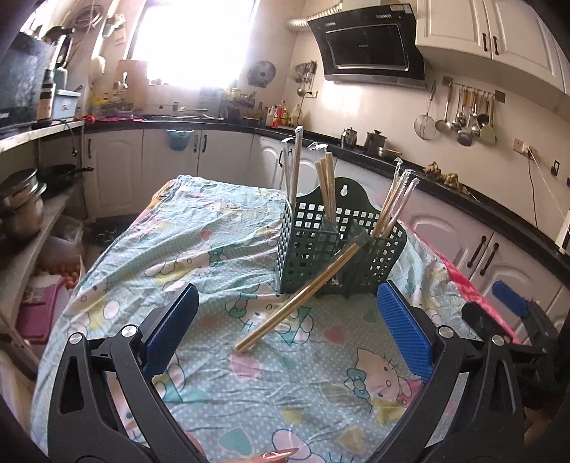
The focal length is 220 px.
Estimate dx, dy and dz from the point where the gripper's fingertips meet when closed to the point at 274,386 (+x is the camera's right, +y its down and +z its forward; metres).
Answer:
(-0.009, 0.121, 0.043)

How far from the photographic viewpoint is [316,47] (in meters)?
1.599

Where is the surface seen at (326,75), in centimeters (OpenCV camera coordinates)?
(34.9, -126.0, 148.7)

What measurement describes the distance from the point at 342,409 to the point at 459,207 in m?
0.732

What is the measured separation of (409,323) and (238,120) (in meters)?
1.997

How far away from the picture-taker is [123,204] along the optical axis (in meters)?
1.190

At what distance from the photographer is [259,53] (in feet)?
5.526

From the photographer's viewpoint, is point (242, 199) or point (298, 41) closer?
point (242, 199)

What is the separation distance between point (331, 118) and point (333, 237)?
168.5cm

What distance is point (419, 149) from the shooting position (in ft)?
3.682

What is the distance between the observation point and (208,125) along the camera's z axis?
132.3 centimetres

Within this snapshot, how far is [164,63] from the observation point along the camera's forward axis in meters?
1.301

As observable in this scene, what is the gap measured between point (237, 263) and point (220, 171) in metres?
1.355

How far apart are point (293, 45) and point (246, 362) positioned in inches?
105.04

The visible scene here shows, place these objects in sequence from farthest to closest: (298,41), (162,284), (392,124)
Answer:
(298,41) → (392,124) → (162,284)

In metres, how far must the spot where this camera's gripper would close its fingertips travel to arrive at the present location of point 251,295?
0.155

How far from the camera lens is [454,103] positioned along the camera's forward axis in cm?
85.8

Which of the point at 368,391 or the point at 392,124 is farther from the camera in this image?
the point at 392,124

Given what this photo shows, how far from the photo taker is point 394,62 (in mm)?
976

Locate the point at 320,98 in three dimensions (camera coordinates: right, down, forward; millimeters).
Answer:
(319, -1143, 1694)

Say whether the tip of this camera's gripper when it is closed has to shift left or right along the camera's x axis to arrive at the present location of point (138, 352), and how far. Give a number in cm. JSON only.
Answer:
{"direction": "left", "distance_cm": 5.1}

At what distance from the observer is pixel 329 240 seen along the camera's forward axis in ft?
0.887

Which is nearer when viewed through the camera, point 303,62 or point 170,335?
point 170,335

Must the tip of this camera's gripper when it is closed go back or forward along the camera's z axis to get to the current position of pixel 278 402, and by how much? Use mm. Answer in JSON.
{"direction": "forward", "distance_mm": 26}

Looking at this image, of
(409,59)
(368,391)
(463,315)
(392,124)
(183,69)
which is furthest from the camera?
(183,69)

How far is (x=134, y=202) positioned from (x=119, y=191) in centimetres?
14.0

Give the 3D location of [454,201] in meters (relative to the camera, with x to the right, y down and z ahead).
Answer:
(0.585, -0.088, 0.589)
